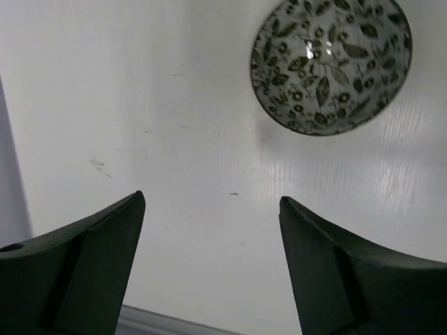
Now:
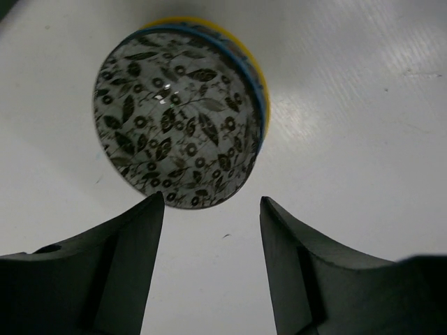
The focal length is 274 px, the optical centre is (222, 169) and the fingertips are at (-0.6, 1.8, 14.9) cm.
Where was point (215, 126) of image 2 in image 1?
[329, 93]
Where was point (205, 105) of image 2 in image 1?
[334, 74]
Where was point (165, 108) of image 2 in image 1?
[304, 55]
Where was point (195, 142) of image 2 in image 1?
[304, 93]
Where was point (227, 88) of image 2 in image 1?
[365, 72]
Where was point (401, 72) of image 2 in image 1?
out of view
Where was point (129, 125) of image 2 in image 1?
[277, 42]
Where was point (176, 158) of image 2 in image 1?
[282, 93]
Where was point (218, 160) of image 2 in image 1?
[314, 115]
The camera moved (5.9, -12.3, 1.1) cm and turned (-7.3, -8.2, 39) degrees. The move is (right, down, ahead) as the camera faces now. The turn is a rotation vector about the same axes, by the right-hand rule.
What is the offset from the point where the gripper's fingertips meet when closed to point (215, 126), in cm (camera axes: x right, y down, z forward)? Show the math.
Match in image 1: (329, 93)
Lens distortion: small
With the camera's turn undone = (329, 93) rotated by (7.3, 8.2, -39) degrees = (287, -20)
Parallax in y = -20 - 126 = -146 px
Pixels from centre = -20 - 169 = -189 px
Depth = (focal length × move down - pixels from centre × move ahead) / parallax = (274 × (-12.3) - (-189) × 1.1) / (-146) = (-3370.2 - (-207.9)) / (-146) = -3162.3 / (-146) = 21.7 cm
Right of the camera = (x - centre x) × depth / focal length = (215 - 222) × 21.7 / 274 = -0.6 cm
Down from the camera = (y - centre y) × depth / focal length = (126 - 169) × 21.7 / 274 = -3.4 cm
Offset = (right, down, depth) - fingertips = (-0.6, -3.4, 21.7) - (-0.6, 1.8, 14.9) = (0.0, -5.2, 6.8) cm
Is that point where the fingertips would close? no
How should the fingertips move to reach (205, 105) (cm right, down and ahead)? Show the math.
Match in image 1: (334, 74)
Lens distortion: small
With the camera's turn undone = (334, 74) rotated by (7.3, 8.2, -39) degrees = (279, -42)
Parallax in y = -42 - 105 = -147 px
Pixels from centre = -42 - 169 = -211 px
Depth = (focal length × move down - pixels from centre × move ahead) / parallax = (274 × (-12.3) - (-211) × 1.1) / (-147) = (-3370.2 - (-232.1)) / (-147) = -3138.1 / (-147) = 21.3 cm
Right of the camera = (x - centre x) × depth / focal length = (205 - 222) × 21.3 / 274 = -1.3 cm
Down from the camera = (y - centre y) × depth / focal length = (105 - 169) × 21.3 / 274 = -5.0 cm
Offset = (right, down, depth) - fingertips = (-1.3, -5.0, 21.3) - (-0.6, 1.8, 14.9) = (-0.7, -6.8, 6.4) cm
Is that point where the fingertips would close? no
